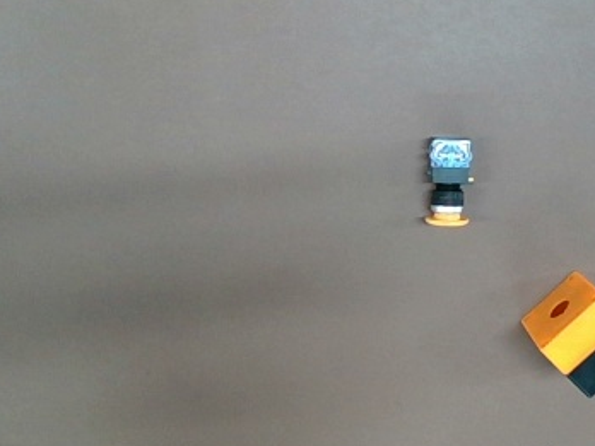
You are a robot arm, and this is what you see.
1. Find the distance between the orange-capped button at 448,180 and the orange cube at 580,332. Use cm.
Approx. 17.3 centimetres
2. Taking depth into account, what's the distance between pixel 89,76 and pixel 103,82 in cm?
Approx. 1.3 centimetres
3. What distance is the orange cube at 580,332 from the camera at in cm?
Approx. 54.0 centimetres
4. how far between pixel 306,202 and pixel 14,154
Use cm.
Approx. 26.7 centimetres
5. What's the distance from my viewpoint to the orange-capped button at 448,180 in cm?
Approx. 57.3 centimetres
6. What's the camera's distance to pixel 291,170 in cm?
Approx. 60.8 centimetres
